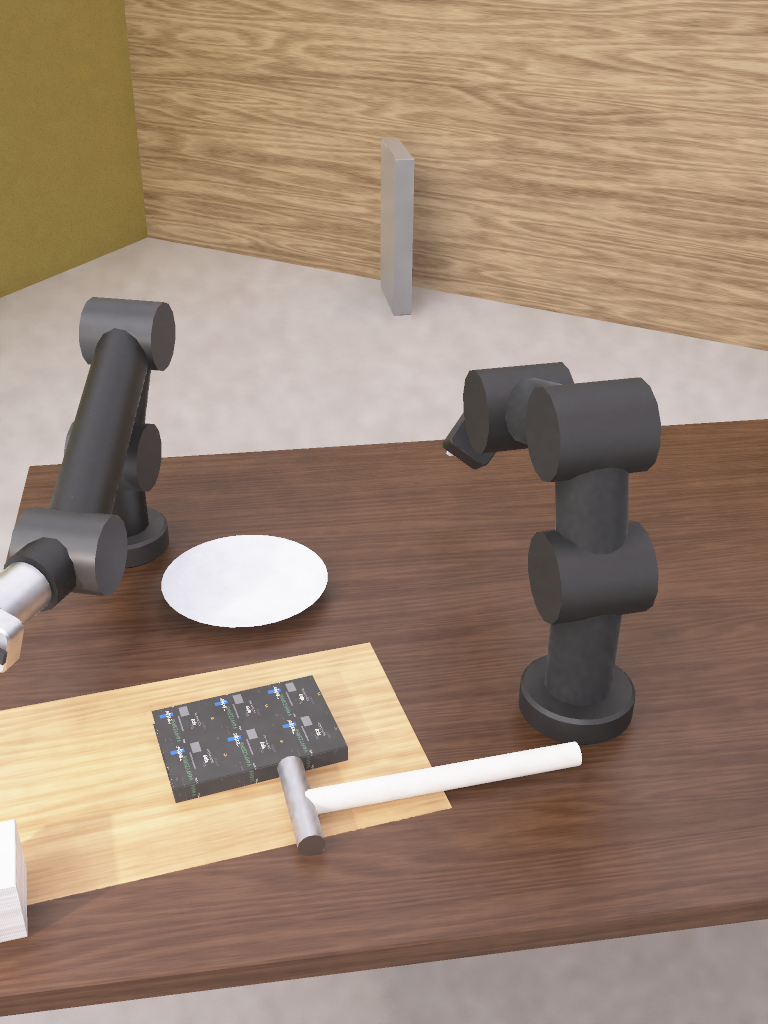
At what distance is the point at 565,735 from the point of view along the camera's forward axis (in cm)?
119.2

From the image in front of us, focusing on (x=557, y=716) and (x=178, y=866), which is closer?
(x=178, y=866)

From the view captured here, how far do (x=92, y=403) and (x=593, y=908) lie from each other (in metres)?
0.792

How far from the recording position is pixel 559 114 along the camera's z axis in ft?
12.951

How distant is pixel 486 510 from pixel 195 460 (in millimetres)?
465

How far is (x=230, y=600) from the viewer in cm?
141.8

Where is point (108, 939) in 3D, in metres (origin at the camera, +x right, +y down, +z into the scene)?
(-0.240, 0.373, 0.981)

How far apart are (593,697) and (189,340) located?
3078 mm

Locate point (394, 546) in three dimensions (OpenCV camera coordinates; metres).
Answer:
(0.014, 0.047, 1.538)

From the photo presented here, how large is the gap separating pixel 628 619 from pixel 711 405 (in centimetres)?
235.4

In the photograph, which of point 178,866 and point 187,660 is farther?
point 187,660

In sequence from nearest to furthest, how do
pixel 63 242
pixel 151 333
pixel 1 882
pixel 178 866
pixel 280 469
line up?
1. pixel 1 882
2. pixel 178 866
3. pixel 151 333
4. pixel 280 469
5. pixel 63 242

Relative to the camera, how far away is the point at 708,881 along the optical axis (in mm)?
1041

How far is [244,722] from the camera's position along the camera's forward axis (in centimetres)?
119.6

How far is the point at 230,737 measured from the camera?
117.6cm

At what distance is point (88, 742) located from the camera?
1.196 metres

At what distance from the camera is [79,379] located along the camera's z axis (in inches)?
146.44
